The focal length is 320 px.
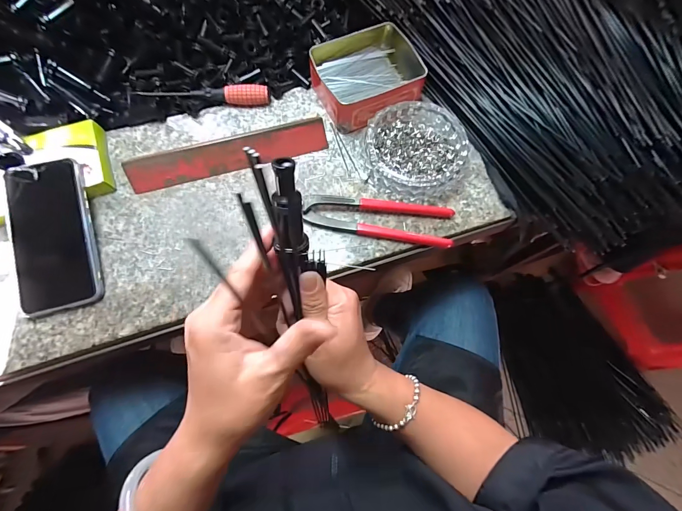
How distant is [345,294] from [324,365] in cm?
5.6

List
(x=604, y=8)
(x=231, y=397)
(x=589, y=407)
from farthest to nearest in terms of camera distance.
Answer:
(x=589, y=407), (x=604, y=8), (x=231, y=397)

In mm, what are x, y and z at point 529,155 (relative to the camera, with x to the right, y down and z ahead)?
(222, -118, 376)

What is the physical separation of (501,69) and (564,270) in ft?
3.31

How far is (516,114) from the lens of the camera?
0.39 meters

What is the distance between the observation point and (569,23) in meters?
0.39

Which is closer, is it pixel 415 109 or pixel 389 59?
pixel 415 109

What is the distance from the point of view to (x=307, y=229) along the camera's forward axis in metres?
0.36

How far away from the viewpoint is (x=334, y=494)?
0.29 meters

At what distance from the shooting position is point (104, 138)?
39.1 cm

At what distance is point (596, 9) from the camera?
390mm

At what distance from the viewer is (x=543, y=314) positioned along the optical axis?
3.512 feet

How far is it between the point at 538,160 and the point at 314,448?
424 millimetres

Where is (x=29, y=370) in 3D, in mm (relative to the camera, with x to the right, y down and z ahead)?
(-307, 113, 314)

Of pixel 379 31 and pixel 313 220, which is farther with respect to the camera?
pixel 379 31

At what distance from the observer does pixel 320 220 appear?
1.173 feet

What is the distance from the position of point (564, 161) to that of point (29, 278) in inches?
23.54

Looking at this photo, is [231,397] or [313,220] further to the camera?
[313,220]

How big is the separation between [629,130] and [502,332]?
0.92 metres

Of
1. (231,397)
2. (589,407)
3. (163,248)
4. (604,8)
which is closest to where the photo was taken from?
(231,397)

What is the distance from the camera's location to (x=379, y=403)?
0.850 ft

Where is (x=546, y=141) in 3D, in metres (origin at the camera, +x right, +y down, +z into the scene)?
(0.240, -0.133, 0.372)

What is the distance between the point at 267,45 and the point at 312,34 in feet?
0.22
